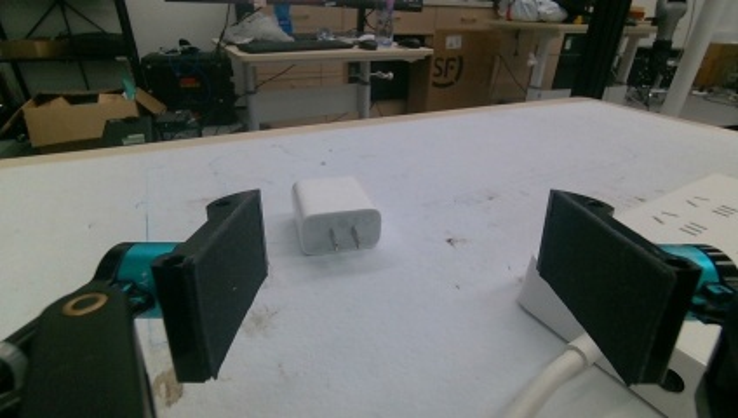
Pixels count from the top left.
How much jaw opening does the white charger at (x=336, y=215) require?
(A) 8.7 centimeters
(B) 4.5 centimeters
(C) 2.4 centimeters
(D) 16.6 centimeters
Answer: B
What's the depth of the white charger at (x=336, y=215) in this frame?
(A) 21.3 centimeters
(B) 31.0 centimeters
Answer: A
